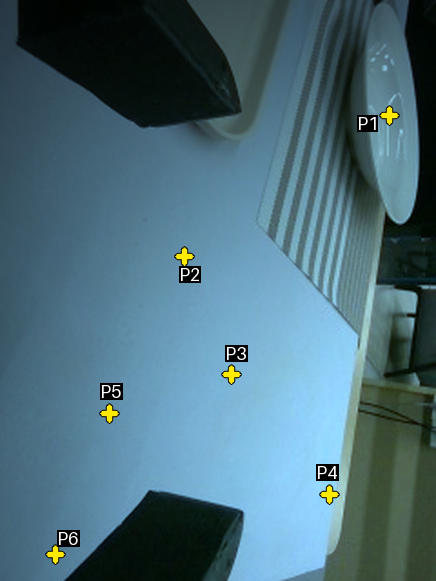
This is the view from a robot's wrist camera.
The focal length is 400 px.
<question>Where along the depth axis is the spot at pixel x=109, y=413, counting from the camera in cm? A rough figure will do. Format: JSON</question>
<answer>{"value_cm": 16}</answer>
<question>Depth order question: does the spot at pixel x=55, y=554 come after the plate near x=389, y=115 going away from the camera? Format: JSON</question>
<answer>{"value": false}</answer>
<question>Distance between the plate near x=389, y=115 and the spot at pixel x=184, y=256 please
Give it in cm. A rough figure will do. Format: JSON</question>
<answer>{"value_cm": 39}</answer>
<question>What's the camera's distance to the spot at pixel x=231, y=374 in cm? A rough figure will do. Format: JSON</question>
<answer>{"value_cm": 23}</answer>
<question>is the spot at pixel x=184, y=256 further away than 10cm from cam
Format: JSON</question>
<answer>{"value": true}</answer>
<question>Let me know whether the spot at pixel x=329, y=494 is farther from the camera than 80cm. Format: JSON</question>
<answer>{"value": false}</answer>
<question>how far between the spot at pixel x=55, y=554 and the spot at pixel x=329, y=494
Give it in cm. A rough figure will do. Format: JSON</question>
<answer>{"value_cm": 28}</answer>
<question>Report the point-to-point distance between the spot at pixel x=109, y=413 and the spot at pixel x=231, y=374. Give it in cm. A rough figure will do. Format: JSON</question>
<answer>{"value_cm": 9}</answer>
